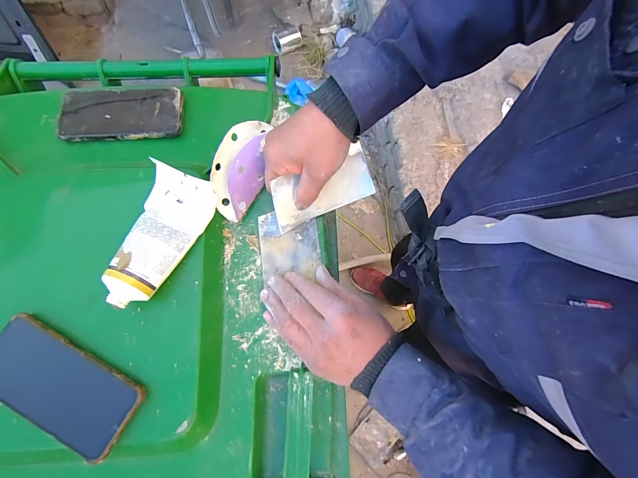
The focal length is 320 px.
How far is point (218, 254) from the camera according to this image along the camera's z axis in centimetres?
38.5

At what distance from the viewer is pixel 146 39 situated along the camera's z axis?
1.621 metres

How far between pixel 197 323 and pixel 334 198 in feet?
0.719

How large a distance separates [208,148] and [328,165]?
191mm

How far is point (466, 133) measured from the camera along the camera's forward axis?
138.7 centimetres

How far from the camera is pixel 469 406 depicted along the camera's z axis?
0.978 ft

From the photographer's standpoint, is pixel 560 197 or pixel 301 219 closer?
pixel 560 197

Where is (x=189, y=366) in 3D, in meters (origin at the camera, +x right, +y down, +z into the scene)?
(-0.140, 0.138, 0.342)

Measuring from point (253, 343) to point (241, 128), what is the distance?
27.0 cm

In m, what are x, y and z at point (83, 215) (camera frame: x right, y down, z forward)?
(-0.285, -0.029, 0.381)

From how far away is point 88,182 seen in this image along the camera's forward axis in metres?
0.399

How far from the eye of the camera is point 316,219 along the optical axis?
41.5 centimetres

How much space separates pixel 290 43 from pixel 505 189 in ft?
5.863

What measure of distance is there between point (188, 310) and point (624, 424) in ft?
1.177

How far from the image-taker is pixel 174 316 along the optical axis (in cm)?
35.3

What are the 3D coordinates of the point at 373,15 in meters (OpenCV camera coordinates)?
(0.242, -1.002, 1.410)

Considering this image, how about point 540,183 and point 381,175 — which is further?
point 381,175

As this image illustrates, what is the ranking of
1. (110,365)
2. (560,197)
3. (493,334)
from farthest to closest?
(110,365)
(493,334)
(560,197)

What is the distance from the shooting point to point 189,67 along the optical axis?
497 mm

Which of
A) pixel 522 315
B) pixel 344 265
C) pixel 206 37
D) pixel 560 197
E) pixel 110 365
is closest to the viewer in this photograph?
pixel 560 197

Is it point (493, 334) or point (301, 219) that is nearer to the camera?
point (493, 334)

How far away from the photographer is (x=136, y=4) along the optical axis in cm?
171.3

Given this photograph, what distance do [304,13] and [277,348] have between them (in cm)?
196.4
